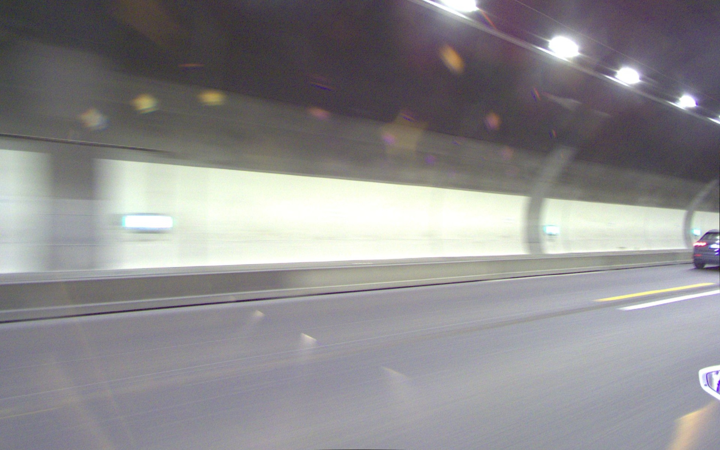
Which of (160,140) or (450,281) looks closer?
(450,281)

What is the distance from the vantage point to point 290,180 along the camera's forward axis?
12838 mm

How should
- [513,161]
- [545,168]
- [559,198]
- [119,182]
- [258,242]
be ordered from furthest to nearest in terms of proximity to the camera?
[559,198] > [545,168] > [513,161] > [258,242] > [119,182]

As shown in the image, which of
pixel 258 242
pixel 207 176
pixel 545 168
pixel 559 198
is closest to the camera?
pixel 207 176

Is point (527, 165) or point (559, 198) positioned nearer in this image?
point (527, 165)

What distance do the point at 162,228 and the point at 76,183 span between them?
7.73ft

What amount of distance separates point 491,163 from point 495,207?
7.98 feet

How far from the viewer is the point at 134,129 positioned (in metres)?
10.0

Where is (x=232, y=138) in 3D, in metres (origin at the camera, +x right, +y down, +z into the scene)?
(-3.99, -2.63, 11.32)

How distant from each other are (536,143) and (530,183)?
2420 millimetres

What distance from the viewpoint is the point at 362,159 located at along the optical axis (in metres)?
13.8

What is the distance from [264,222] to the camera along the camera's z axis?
1256 cm

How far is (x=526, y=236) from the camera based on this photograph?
19732 mm

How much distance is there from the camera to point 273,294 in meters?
7.15

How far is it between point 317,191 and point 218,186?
339 centimetres

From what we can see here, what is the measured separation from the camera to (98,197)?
10187 mm

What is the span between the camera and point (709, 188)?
2944cm

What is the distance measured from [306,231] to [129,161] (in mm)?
5772

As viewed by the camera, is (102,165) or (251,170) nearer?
(102,165)

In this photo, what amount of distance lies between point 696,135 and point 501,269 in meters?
20.4

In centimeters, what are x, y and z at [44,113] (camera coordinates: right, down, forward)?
(-780, -270, 904)

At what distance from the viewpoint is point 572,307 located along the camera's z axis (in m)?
7.09

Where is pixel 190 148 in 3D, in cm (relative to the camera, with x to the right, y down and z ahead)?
(-511, -226, 1097)
